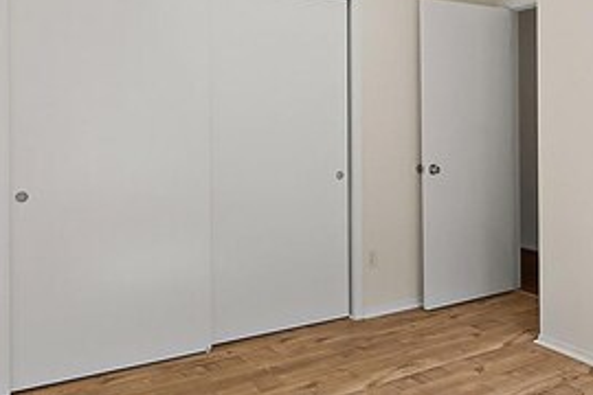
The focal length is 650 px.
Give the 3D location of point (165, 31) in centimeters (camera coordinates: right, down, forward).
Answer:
(-62, -83, 336)

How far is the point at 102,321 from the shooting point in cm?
342

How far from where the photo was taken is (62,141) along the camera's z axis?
128 inches

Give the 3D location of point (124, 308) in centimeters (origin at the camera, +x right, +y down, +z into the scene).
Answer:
(-79, 51, 345)

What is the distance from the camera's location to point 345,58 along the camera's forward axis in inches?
150

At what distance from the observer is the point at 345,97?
3.84 metres

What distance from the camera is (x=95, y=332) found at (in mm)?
3409

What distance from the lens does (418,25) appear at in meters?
3.91

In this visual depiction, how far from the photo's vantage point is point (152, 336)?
11.5ft

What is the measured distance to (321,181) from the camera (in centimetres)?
384

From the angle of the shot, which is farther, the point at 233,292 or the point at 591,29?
the point at 233,292

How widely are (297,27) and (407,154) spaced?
1024 mm

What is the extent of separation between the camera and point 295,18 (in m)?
3.66

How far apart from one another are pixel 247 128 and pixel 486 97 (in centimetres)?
157

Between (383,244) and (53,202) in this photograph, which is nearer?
(53,202)

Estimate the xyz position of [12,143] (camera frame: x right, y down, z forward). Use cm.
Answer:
(-120, -26, 316)

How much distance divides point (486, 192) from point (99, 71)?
238 centimetres

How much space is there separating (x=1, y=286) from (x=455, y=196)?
2430mm

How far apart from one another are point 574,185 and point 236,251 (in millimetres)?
1824

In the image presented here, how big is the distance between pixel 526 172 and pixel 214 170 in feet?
8.69
